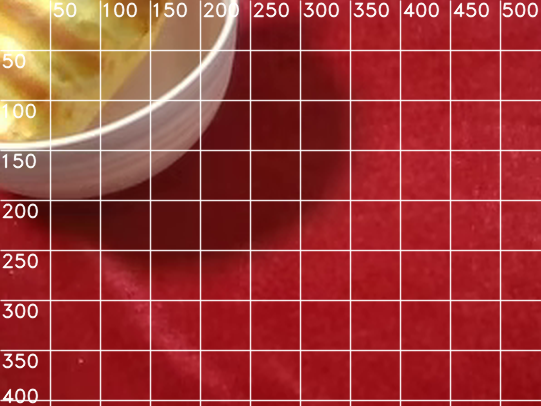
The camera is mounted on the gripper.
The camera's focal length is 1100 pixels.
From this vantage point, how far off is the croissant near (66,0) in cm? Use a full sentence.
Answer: The photo places the croissant near (66,0) at a depth of 44.7 cm.
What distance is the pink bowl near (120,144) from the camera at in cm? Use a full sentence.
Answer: The distance between the lens and the pink bowl near (120,144) is 43.5 cm.
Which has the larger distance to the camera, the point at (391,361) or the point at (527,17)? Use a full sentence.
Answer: Of the point at (391,361) and the point at (527,17), the one sitting further away is the point at (527,17).
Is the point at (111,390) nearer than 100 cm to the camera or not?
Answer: yep
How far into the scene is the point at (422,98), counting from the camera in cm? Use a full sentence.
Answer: The distance from the camera to the point at (422,98) comes out to 51.5 cm.
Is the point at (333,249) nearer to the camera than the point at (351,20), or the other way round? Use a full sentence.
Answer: Of the point at (351,20) and the point at (333,249), the shallower in depth is the point at (333,249).
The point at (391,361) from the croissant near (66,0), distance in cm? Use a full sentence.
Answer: The distance of the point at (391,361) from the croissant near (66,0) is about 19.2 cm.
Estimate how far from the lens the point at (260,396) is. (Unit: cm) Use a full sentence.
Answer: In camera coordinates, the point at (260,396) has a depth of 42.8 cm.
